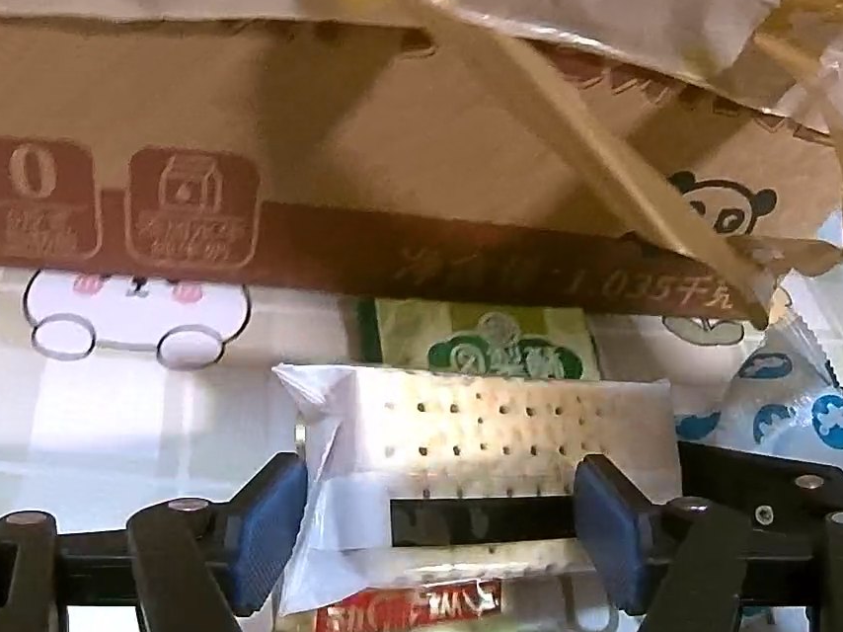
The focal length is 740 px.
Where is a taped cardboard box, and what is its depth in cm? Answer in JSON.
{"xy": [276, 104], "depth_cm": 17.1}
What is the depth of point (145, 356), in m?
0.194
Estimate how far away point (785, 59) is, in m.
0.179
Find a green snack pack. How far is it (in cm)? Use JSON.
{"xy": [503, 346], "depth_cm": 20.9}
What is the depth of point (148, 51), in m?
0.154
